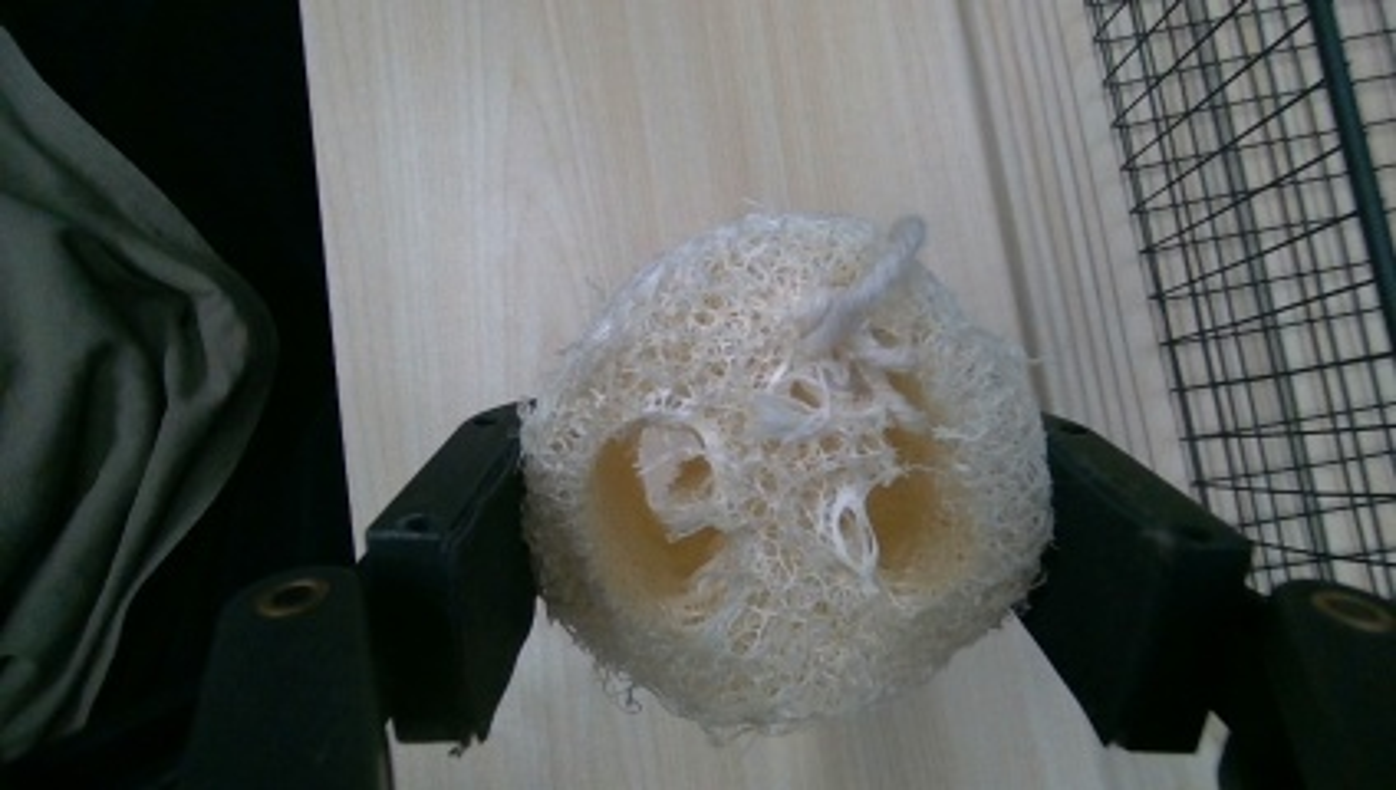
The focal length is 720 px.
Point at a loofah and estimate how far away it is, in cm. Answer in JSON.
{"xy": [788, 508], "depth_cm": 6.9}
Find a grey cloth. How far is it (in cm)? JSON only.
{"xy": [136, 337], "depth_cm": 31.2}
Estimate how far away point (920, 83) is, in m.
0.216
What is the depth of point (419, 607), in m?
0.066
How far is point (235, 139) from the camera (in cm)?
32.3
